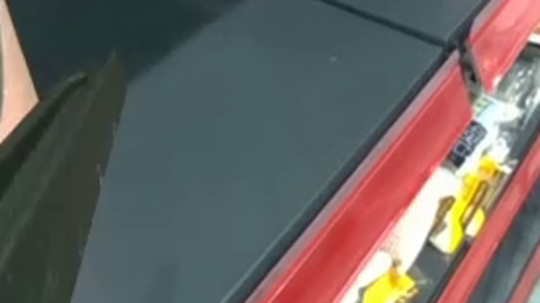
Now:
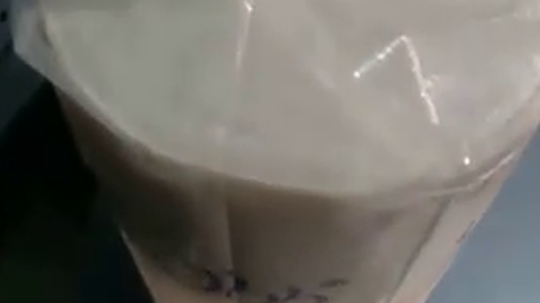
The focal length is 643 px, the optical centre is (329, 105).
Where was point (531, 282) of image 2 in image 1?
out of view
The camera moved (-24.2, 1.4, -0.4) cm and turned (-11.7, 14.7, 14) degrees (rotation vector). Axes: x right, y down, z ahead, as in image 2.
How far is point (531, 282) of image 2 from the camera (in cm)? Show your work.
Same point in image 1: out of view, so can't triangulate
Estimated depth: about 24.7 cm
